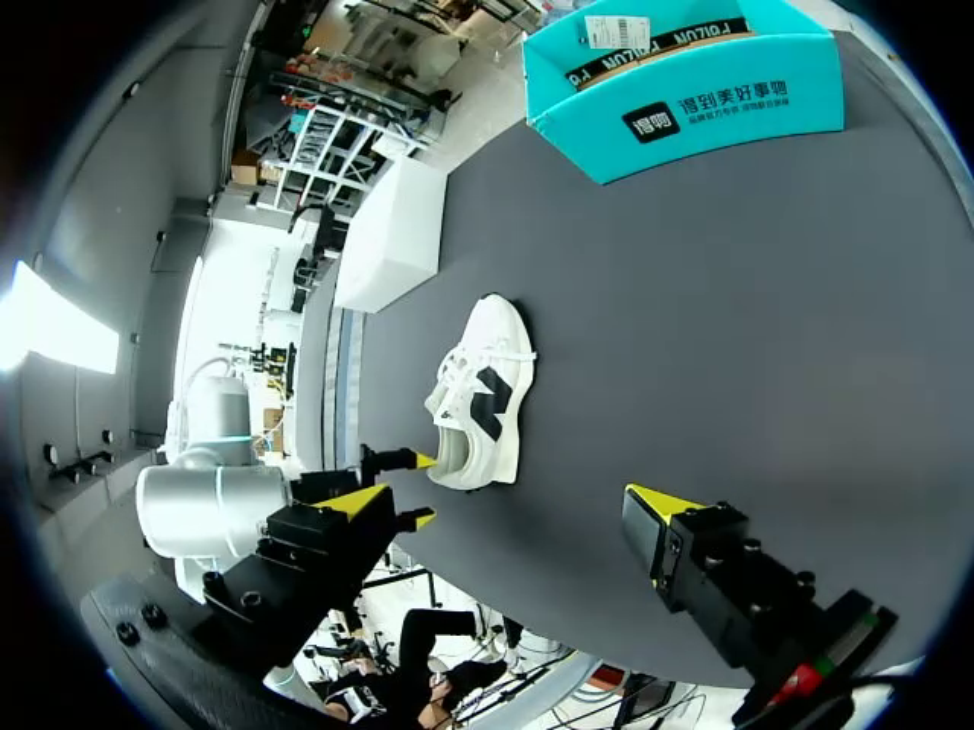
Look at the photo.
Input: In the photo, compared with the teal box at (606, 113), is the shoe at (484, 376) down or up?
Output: down
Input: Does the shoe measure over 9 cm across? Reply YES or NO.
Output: YES
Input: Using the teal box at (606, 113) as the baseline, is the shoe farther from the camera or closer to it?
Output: farther
